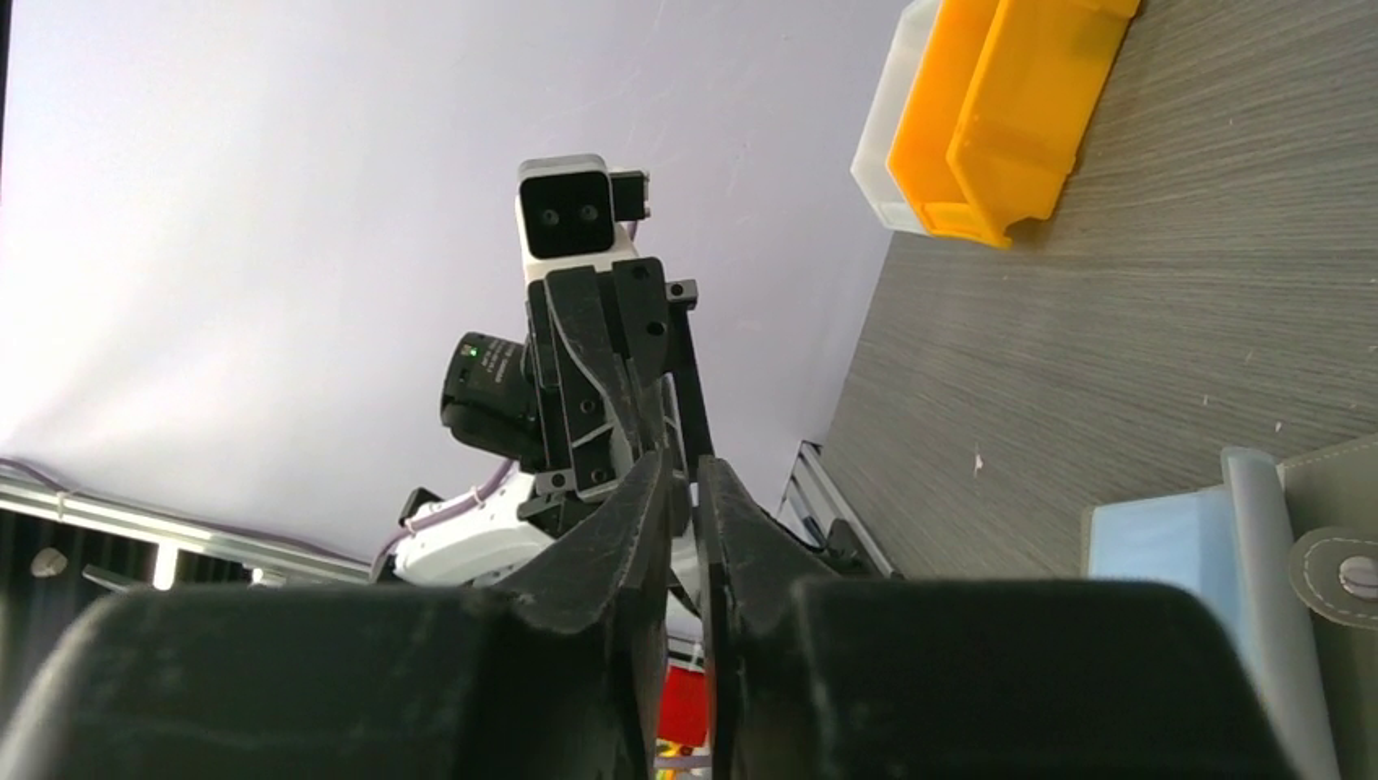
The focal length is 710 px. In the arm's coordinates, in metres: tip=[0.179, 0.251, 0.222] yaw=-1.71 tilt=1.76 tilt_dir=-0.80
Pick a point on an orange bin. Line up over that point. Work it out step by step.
Orange bin: at (1021, 52)
Where the gripper would land: right of the image
Offset right in the image ~ 0.207 m (measured parallel to the ground, though from here the point appears left of the landing spot)
Offset up in the image ~ 0.280 m
Image right, in the arm's axes = (cos(yaw), sin(yaw)) = (cos(-1.71), sin(-1.71)) = (-0.139, -0.990)
Image up, in the arm's axes = (-sin(yaw), cos(yaw)) = (0.990, -0.139)
Move = offset right * image right + offset up * image up = 0.207 * (-0.139, -0.990) + 0.280 * (0.990, -0.139) = (0.248, -0.244) m
Target = tip + move = (0.179, 0.251) + (0.248, -0.244) = (0.427, 0.007) m
Length of the move = sqrt(0.248**2 + (-0.244)**2) = 0.348 m
Lined up before moving (within 0.02 m)? 0.348 >= 0.02, so no
